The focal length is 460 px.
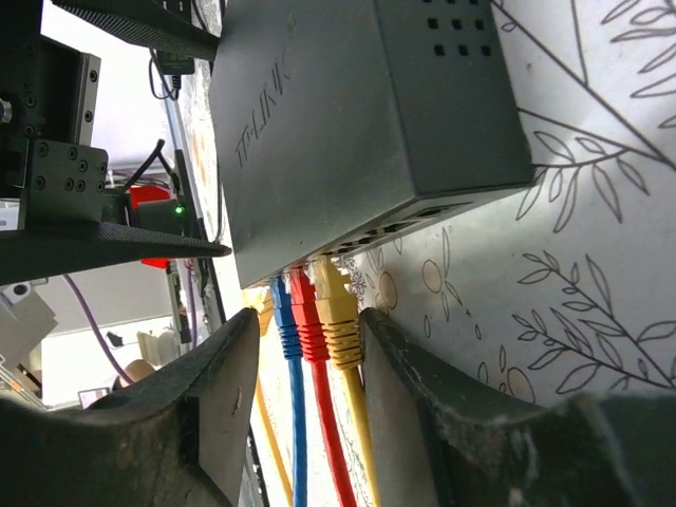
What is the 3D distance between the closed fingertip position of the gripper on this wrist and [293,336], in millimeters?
42

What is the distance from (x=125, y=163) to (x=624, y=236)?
0.951 m

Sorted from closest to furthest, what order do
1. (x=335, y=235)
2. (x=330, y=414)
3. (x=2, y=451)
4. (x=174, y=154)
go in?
(x=2, y=451), (x=335, y=235), (x=330, y=414), (x=174, y=154)

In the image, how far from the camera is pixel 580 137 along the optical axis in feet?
0.243

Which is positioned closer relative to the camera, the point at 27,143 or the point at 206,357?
the point at 206,357

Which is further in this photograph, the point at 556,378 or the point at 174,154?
the point at 174,154

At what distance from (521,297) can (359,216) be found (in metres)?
0.035

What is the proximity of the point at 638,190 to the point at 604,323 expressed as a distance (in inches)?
0.85

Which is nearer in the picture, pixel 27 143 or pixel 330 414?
pixel 330 414

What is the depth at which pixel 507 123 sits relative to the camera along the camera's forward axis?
3.23 inches

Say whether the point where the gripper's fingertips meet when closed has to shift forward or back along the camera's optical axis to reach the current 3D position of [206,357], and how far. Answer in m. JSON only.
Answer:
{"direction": "back", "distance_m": 0.053}

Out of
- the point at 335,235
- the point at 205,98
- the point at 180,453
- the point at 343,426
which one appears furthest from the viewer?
the point at 205,98

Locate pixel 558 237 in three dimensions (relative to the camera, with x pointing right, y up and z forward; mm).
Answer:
(38, 3, 80)

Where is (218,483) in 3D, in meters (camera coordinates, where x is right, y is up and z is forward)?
(-0.022, -0.043, 0.083)

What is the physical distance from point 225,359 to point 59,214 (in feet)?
0.551

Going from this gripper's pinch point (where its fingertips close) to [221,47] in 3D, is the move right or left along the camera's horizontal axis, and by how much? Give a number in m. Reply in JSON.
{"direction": "left", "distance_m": 0.038}

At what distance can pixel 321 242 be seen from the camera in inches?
4.40

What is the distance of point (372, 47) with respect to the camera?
0.079m

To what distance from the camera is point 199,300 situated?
650 millimetres

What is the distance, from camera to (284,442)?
0.983 ft

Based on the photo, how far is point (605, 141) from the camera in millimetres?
70

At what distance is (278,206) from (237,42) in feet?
0.210

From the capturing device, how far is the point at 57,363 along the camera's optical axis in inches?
125.82

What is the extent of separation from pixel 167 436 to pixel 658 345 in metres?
0.069

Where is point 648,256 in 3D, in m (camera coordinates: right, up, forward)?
(0.044, 0.000, 0.067)

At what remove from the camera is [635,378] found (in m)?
0.071

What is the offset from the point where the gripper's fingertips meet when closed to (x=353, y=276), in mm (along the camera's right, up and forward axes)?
(14, 12, 12)
